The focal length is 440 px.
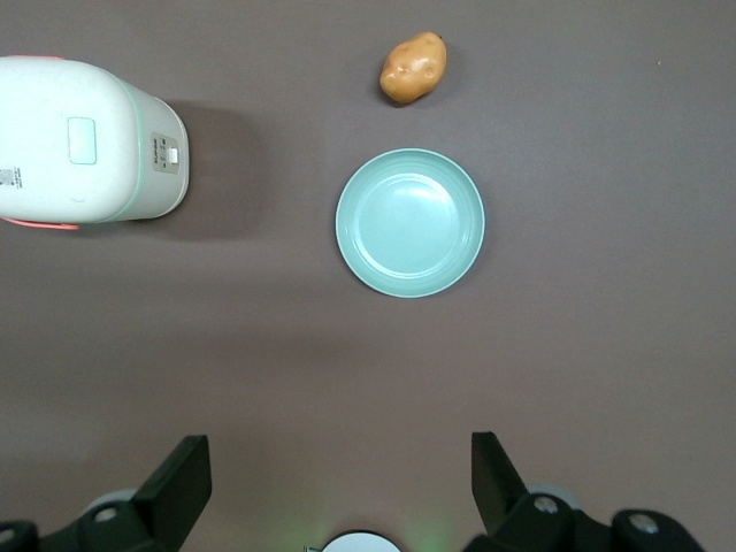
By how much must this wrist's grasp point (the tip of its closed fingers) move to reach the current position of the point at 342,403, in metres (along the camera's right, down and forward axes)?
(-0.036, 0.132, 0.497)

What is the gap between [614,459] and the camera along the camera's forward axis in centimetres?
65.2

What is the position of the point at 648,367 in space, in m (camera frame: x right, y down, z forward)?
(0.394, 0.130, 0.630)

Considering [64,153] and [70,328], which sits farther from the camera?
[70,328]

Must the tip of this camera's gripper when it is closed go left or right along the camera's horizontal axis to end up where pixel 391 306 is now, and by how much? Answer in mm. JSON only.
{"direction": "right", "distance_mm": 36}

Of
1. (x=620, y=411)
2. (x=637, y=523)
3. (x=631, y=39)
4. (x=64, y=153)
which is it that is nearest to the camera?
(x=637, y=523)

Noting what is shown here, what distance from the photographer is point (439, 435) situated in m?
0.654

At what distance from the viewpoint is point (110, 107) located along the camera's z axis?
431 millimetres

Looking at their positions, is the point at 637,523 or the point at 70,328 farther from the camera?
the point at 70,328

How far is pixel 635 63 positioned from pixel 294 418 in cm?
67.5

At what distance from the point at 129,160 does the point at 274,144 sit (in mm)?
200

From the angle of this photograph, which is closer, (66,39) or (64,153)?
(64,153)

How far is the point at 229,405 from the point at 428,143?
47.4 centimetres

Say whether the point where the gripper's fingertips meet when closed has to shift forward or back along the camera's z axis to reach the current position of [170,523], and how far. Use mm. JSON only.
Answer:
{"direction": "back", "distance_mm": 43}

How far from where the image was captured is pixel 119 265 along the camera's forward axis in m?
0.632

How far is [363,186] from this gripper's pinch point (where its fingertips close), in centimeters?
47.1

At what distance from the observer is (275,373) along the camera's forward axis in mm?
648

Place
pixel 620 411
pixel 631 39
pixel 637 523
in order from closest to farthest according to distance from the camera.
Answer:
pixel 637 523
pixel 631 39
pixel 620 411

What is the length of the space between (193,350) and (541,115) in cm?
58.6

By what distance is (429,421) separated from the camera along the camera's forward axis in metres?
0.651

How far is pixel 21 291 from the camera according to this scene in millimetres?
643

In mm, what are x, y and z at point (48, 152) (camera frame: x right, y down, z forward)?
(-319, -123, 432)

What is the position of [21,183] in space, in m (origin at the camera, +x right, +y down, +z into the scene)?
(-0.352, -0.094, 0.438)

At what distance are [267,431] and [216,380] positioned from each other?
10.8 cm

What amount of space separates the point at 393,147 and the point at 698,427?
59.8cm

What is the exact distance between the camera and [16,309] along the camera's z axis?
64.6 centimetres

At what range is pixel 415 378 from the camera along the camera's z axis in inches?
25.29
